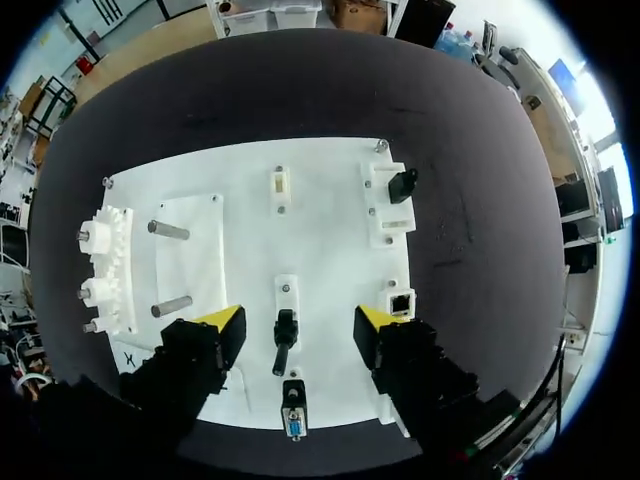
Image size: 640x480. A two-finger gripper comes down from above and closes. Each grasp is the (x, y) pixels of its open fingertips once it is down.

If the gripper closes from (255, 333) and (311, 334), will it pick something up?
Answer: Yes

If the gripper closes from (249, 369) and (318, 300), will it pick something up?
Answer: Yes

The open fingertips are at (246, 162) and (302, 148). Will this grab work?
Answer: No

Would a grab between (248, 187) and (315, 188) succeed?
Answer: Yes

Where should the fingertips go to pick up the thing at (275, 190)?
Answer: [[257, 191], [305, 191]]

